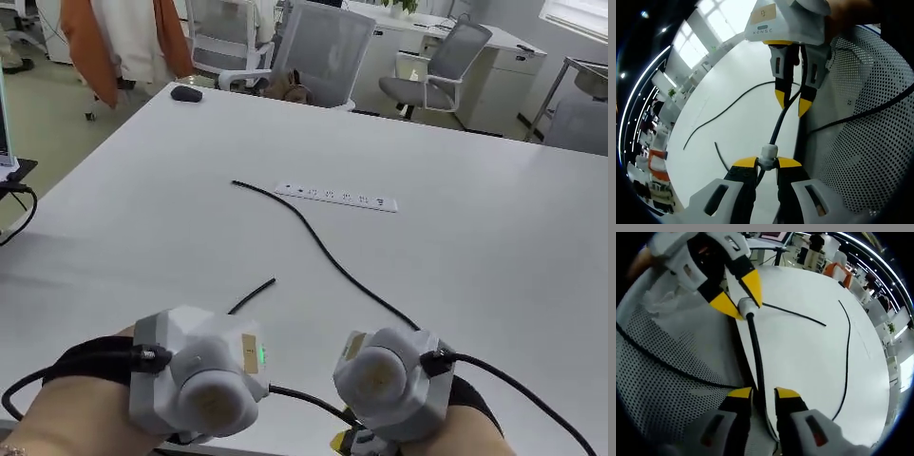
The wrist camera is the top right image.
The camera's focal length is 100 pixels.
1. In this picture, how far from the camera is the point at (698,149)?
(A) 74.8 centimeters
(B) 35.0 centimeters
B
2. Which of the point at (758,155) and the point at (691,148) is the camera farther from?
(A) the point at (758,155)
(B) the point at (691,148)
B
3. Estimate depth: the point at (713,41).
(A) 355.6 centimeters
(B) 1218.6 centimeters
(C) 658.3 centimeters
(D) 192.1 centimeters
D
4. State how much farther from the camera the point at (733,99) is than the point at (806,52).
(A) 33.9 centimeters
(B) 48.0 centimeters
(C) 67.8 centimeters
A
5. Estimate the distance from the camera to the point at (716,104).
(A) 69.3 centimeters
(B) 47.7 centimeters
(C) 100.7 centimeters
B
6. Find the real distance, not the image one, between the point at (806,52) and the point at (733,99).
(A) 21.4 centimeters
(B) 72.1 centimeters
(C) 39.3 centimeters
C
